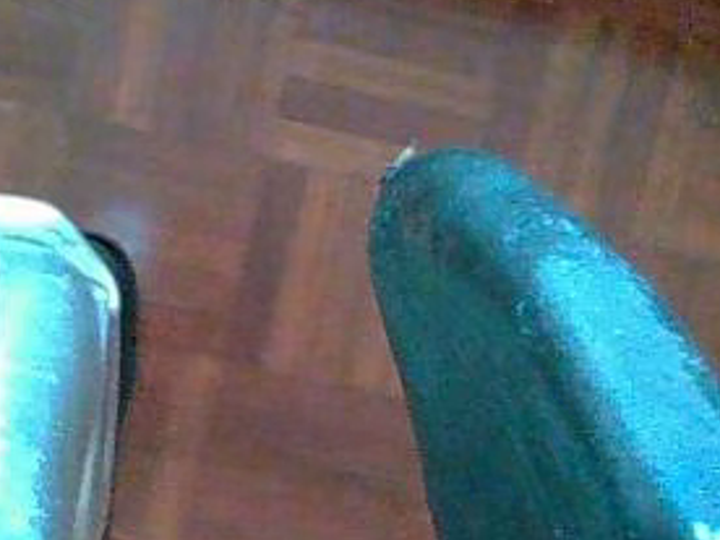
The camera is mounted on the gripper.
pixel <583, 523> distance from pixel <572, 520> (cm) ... 0.1
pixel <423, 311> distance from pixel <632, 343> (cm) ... 2.3
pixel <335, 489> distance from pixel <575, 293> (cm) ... 64.2
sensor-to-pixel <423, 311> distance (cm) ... 8.7
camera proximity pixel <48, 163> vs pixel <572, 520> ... pixel <572, 520>
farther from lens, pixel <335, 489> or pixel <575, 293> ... pixel <335, 489>
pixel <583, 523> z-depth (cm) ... 6.4
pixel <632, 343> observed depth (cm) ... 6.7
